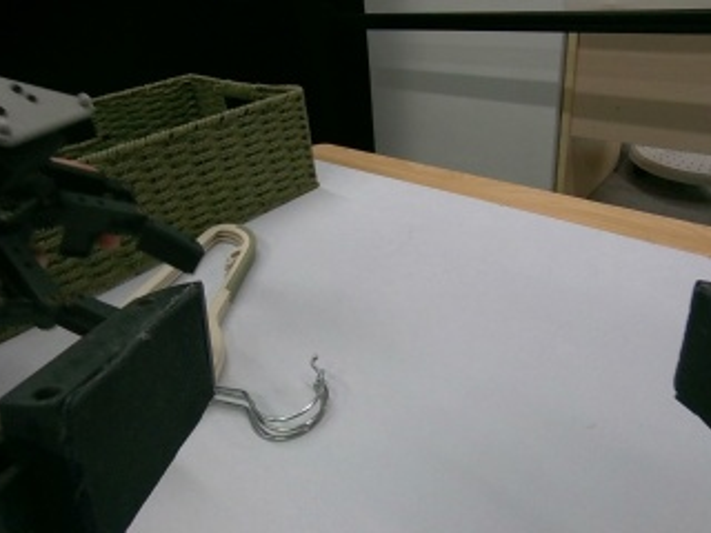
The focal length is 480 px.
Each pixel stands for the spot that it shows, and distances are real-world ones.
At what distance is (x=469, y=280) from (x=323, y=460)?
197mm

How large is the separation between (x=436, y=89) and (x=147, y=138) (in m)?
1.383

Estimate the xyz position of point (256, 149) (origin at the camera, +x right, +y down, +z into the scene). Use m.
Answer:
(-0.106, -0.126, 0.534)

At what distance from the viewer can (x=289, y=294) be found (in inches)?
16.75

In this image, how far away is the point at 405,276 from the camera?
42.2 centimetres

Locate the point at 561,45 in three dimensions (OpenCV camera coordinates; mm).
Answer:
(588, -633, 1328)

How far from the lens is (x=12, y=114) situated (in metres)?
0.240

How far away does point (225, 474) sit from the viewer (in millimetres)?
283

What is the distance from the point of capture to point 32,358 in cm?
39.9

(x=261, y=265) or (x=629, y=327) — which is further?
(x=261, y=265)

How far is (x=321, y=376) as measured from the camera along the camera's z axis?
0.333m

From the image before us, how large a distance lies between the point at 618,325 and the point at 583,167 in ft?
4.843

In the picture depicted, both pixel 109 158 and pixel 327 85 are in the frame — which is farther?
pixel 327 85

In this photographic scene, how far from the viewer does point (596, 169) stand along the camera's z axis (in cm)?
173.0

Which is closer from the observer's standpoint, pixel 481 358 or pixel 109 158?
pixel 481 358

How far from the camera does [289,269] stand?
0.458 metres

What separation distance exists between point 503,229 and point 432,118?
4.453ft

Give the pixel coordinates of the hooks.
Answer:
[289,414]
